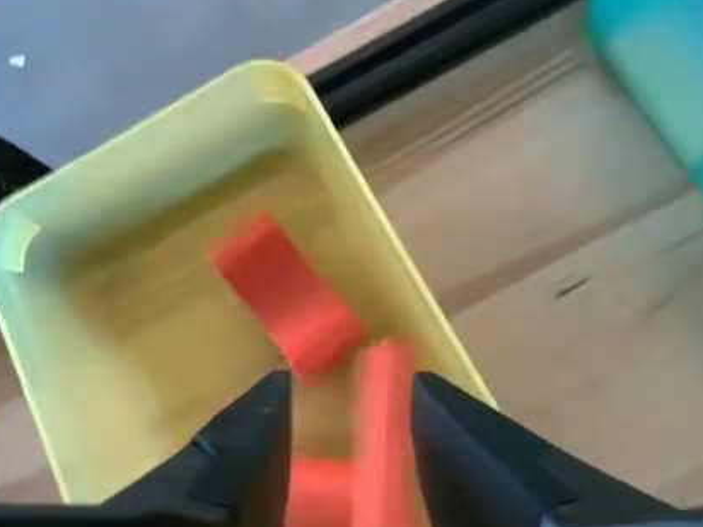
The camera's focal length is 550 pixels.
<question>Figure out the three-component gripper-frame offset to the orange bar at (383,411). (in meters)</question>
<answer>Right 0.015 m, then down 0.046 m, then forward 0.073 m</answer>
<question>What's the distance between the gripper's fingertips and the yellow bin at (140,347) in meters?</question>
<answer>0.156 m</answer>
